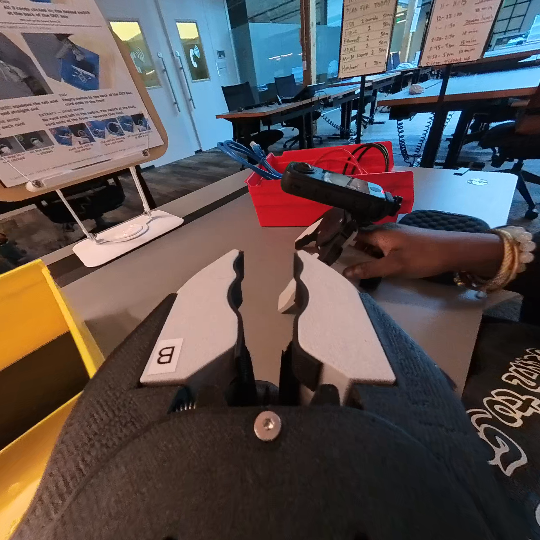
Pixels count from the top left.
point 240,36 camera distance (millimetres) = 4469
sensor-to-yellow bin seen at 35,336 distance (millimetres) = 306
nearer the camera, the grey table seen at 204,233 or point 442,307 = point 442,307
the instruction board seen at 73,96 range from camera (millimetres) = 402
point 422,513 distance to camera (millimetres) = 38
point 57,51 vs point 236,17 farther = point 236,17
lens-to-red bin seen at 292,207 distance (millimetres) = 440
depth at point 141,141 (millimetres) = 483
